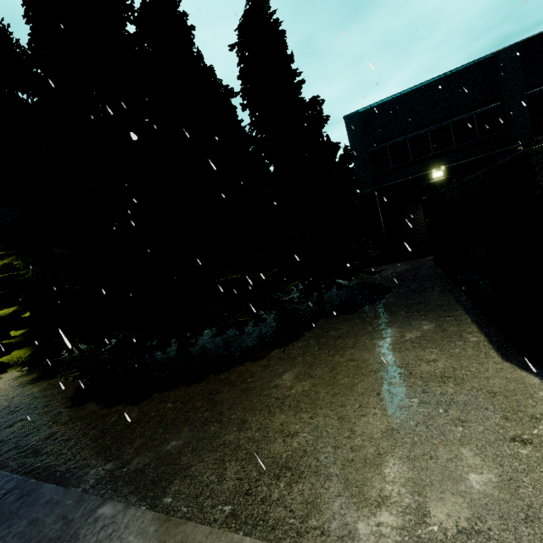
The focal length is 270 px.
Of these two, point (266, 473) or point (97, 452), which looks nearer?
point (266, 473)

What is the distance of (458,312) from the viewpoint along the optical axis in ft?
25.2

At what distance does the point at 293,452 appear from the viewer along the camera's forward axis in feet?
13.5

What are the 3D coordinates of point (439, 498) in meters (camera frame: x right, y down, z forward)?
(1.83, 2.48, 2.97)

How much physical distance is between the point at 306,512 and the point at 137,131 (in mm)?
12302

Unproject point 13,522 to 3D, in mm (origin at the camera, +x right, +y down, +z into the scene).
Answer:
(-3760, 3649, 3951)

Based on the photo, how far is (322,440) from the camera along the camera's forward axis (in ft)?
13.8

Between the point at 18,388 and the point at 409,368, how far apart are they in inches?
580

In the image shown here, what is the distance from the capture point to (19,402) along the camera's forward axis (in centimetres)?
945

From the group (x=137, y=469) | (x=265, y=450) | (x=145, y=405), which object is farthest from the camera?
(x=145, y=405)

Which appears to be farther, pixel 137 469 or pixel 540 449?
pixel 137 469

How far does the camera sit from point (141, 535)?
128 inches

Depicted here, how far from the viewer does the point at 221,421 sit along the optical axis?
17.7ft

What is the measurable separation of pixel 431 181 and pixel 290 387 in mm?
16470

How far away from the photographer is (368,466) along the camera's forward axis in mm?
3580

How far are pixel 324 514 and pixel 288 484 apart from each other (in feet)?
2.05

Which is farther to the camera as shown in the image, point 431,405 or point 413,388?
point 413,388

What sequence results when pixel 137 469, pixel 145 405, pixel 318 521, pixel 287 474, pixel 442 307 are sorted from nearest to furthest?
pixel 318 521, pixel 287 474, pixel 137 469, pixel 145 405, pixel 442 307

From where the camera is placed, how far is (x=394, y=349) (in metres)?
6.53

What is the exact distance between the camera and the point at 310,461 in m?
3.88

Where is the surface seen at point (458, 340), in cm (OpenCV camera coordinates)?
(426, 157, 618)

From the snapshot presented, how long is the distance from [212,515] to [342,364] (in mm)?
3952

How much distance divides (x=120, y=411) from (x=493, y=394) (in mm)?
7986
